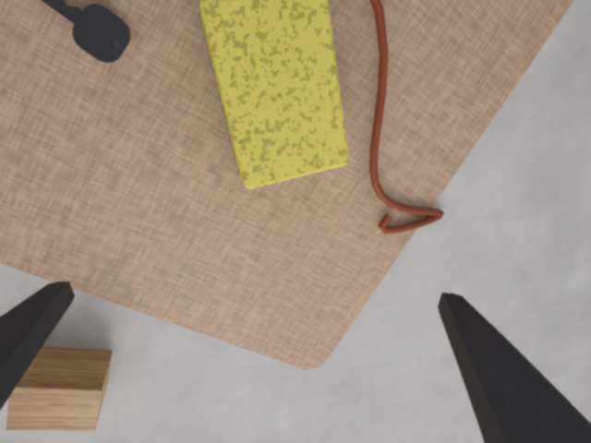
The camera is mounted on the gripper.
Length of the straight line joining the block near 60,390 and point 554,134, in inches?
It comes to 15.4 in.
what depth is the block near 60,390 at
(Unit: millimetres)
Estimated at 243 mm.
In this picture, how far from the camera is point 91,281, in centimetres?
26.3 cm, roughly.
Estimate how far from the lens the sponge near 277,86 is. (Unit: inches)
It's 8.4 in away.
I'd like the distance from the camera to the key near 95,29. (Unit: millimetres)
It's roughly 213 mm from the lens.
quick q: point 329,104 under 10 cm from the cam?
no
